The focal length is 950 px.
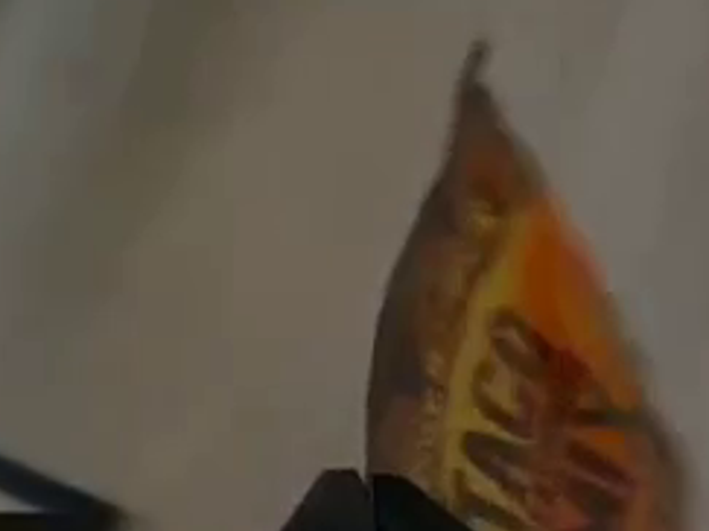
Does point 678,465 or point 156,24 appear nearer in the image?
point 678,465

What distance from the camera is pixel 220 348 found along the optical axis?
0.288 m

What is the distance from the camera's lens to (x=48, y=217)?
1.049 ft

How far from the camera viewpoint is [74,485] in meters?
0.284

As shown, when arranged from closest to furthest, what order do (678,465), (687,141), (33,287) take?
(678,465)
(687,141)
(33,287)

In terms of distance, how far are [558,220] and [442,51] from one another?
69mm

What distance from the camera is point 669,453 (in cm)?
24.9

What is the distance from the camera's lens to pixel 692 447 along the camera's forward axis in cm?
24.9

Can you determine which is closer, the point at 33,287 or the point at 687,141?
the point at 687,141

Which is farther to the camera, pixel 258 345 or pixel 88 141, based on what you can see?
pixel 88 141

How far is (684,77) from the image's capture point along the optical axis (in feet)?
0.929

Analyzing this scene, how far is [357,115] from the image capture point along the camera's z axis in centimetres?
30.4

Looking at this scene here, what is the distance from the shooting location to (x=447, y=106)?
0.297 metres

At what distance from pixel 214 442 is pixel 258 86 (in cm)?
11.8

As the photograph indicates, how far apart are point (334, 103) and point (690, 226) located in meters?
0.114

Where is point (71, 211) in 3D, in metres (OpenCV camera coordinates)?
(-0.096, -0.018, 0.318)

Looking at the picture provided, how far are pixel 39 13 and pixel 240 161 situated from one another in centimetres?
10.7

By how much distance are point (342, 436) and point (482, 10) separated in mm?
140

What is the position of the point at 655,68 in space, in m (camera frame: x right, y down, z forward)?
(0.086, -0.056, 0.286)

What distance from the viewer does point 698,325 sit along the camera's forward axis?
0.259 metres

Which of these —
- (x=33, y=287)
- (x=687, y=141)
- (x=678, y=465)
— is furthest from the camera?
(x=33, y=287)

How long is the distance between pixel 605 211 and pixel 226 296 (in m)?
0.115

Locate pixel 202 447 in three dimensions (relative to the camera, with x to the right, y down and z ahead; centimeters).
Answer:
(-4.6, 5.5, 27.9)
